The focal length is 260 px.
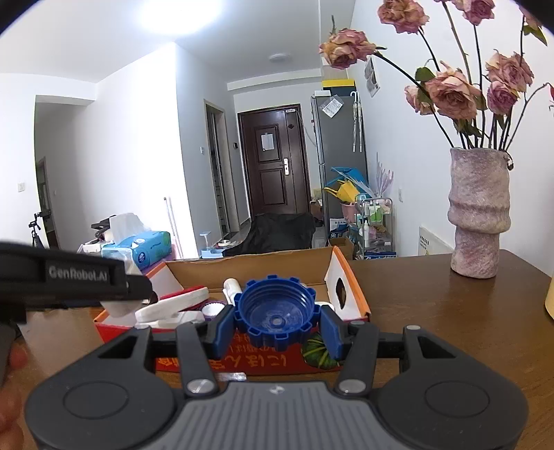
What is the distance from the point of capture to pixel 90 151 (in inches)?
102.95

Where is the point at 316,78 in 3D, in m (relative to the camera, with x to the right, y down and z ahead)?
(0.656, -2.991, 3.735)

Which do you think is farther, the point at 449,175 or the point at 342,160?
the point at 342,160

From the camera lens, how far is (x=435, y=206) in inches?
43.08

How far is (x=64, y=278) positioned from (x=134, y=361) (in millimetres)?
55

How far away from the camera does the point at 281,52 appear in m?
2.88

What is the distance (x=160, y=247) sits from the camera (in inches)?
20.08

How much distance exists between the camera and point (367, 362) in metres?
0.07

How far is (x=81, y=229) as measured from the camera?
301.9 centimetres

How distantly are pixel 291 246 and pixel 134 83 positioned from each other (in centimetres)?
276.6

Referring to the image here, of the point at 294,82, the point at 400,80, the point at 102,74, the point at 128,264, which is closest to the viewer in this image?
the point at 128,264

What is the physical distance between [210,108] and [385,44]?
279.1 centimetres

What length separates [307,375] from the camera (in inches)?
10.06

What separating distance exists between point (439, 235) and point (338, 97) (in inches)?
86.23

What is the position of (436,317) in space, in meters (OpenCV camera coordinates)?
(0.223, 0.096, 0.308)

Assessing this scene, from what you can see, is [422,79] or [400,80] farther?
[400,80]

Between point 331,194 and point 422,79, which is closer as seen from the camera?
point 422,79

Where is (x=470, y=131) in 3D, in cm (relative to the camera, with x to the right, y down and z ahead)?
(31.1, -19.2, 29.7)

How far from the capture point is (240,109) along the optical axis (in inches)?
165.42

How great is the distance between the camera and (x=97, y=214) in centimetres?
288.8

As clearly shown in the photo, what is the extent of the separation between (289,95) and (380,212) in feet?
11.11

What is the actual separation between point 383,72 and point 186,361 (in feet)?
6.77

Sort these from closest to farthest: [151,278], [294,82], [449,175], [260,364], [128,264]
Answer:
1. [128,264]
2. [260,364]
3. [151,278]
4. [449,175]
5. [294,82]
